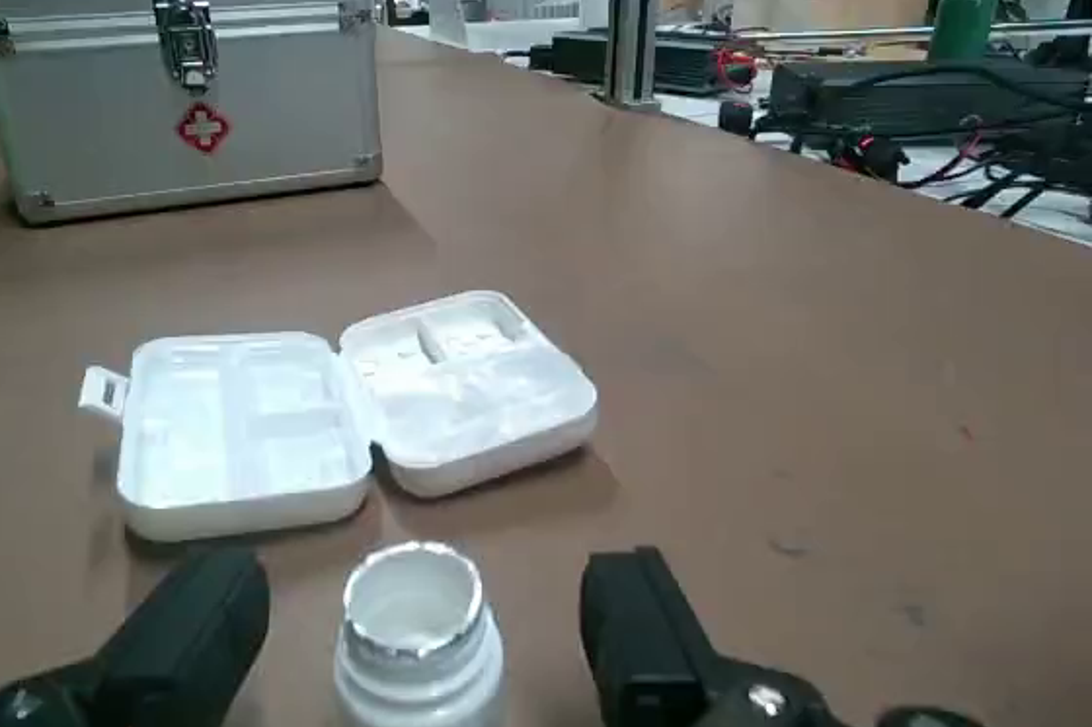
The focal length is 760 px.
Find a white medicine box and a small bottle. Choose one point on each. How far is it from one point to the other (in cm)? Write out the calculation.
White medicine box: at (248, 429), depth ≈ 25.7 cm
Small bottle: at (418, 657), depth ≈ 13.1 cm
Offset in the image plane ≈ 7.1 cm
Depth offset = 25.7 - 13.1 = 12.6 cm
Total distance = √(offset in the image plane² + depth offset²) = √(7.1² + 12.6²) = 14.5 cm
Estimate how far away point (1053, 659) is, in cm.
18.5
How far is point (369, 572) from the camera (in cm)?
14.7
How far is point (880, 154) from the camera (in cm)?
58.5
